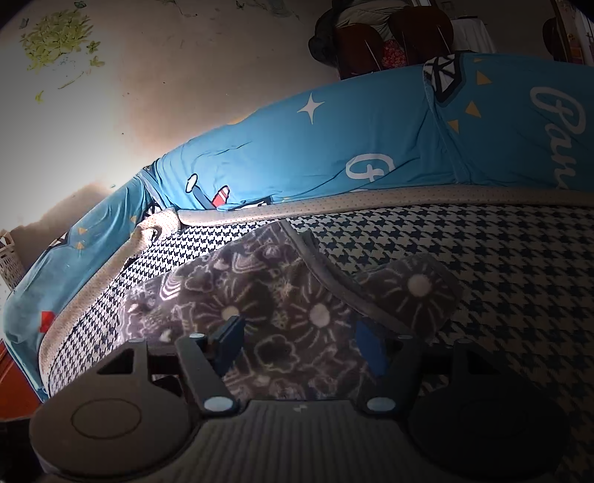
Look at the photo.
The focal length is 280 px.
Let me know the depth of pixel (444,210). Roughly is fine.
30 centimetres
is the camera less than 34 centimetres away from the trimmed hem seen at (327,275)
Yes
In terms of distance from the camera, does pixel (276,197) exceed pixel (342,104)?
Yes
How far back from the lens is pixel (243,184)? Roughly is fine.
53 centimetres
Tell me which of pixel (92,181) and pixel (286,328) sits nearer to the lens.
Pixel (286,328)
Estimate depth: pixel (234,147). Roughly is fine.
49 centimetres
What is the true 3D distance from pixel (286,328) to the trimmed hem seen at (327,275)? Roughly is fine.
5 centimetres
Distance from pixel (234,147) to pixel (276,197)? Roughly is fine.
13 centimetres
